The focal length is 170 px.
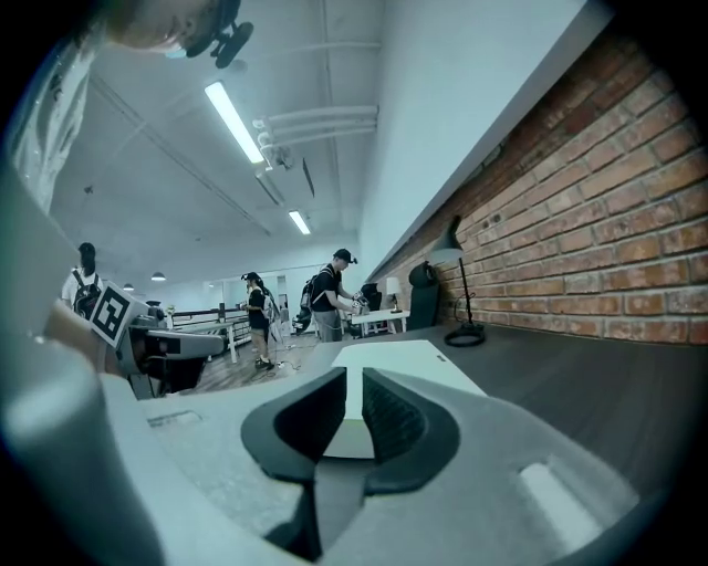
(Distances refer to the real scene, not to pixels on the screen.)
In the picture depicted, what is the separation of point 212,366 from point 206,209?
3614mm

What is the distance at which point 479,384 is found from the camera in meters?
0.260

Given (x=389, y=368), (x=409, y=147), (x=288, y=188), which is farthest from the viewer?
(x=288, y=188)

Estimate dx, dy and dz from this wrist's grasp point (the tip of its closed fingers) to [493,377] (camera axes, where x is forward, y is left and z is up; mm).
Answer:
(157, -296, -143)

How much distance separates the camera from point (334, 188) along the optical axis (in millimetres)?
3201

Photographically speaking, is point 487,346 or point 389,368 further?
point 487,346

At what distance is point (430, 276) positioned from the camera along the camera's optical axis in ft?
3.388

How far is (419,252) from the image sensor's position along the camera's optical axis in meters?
1.365

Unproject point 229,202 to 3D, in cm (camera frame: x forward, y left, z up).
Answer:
(311.8, 291.8, 188.8)

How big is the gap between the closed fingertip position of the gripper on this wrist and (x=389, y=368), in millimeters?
237

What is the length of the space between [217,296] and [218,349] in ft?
20.312

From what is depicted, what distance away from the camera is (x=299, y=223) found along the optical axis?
12.511ft

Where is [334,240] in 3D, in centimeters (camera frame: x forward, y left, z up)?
(520.1, 66.5, 139.3)

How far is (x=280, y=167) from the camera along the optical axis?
1.905m

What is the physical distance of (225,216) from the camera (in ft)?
11.964

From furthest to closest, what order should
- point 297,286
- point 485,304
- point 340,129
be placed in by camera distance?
point 297,286, point 340,129, point 485,304

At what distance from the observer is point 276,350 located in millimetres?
3357

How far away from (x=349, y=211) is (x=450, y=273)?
142.90 inches

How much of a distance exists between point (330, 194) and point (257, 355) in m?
3.792

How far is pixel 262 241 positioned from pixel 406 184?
5.140 meters

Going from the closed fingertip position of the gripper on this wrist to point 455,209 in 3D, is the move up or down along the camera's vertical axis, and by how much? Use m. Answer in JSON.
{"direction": "up", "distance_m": 0.470}

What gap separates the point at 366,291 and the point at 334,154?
2.230 meters

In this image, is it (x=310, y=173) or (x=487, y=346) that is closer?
(x=487, y=346)

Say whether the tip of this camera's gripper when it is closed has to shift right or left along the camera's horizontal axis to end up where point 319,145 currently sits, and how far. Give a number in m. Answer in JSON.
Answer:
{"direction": "left", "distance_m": 0.548}

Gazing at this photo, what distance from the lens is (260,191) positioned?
307.3 cm

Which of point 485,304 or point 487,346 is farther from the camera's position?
point 485,304

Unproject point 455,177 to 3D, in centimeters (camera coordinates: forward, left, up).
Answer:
(61.2, -44.7, 48.0)
